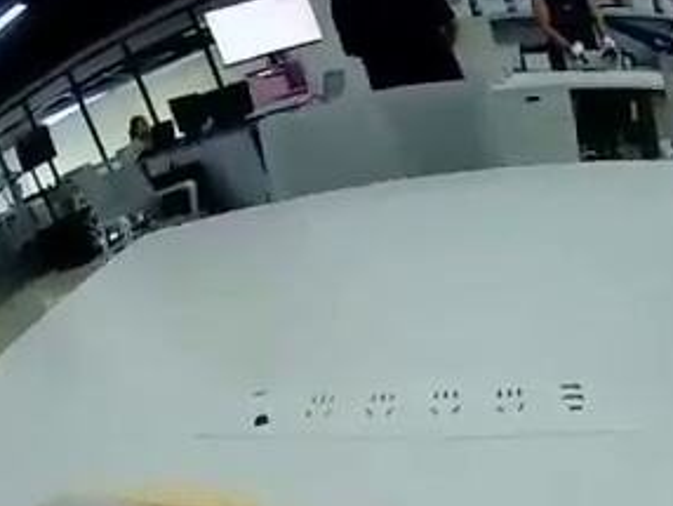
Which is farther out, the spot at pixel <387, 278> or the spot at pixel <481, 347>?
The spot at pixel <387, 278> is deeper.
Is the spot at pixel <448, 20> more than 5m from where the picture was taken? Return a boolean.
false
Work out how far the spot at pixel <587, 50> is from the camera's viewpoint. No need to be exact.
About 3.26m from the camera.
What's the depth to the spot at pixel <36, 262>? No need to be exact.
4.51m, roughly.
Estimate how far from the lens the spot at pixel <205, 307> is. No need to be exact.
Roughly 0.55m.
